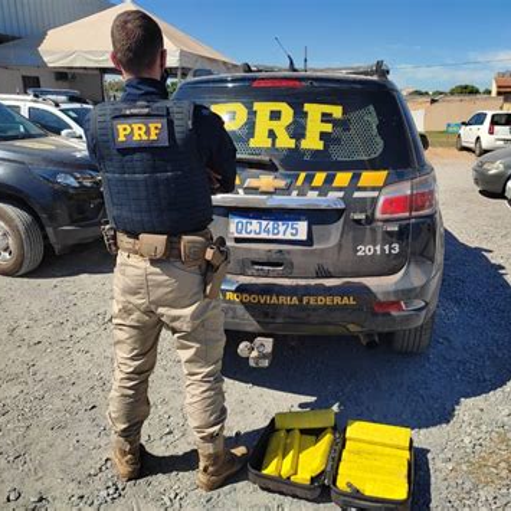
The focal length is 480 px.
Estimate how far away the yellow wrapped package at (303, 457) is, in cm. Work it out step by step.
Edge pixels: (309, 435), (299, 483)
Physical span ≈ 23.3 cm
Span in the image = √((309 − 299)² + (483 − 435)²) = 49 px
Depth = focal length × physical span / span in the image = 480 × 23.3 / 49 = 228.2 cm
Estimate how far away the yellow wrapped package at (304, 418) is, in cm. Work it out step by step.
Edge pixels: (273, 421), (335, 418)
Physical span ≈ 31.8 cm
Span in the image = √((335 − 273)² + (421 − 418)²) = 62 px
Depth = focal length × physical span / span in the image = 480 × 31.8 / 62 = 246.2 cm
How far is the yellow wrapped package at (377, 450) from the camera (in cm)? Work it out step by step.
Edge pixels: (344, 447), (410, 457)
Physical span ≈ 32.0 cm
Span in the image = √((410 − 344)² + (457 − 447)²) = 67 px
Depth = focal length × physical span / span in the image = 480 × 32.0 / 67 = 229.3 cm
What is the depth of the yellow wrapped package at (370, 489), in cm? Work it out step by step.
Edge pixels: (338, 487), (409, 494)
Physical span ≈ 31.1 cm
Span in the image = √((409 − 338)² + (494 − 487)²) = 71 px
Depth = focal length × physical span / span in the image = 480 × 31.1 / 71 = 210.3 cm
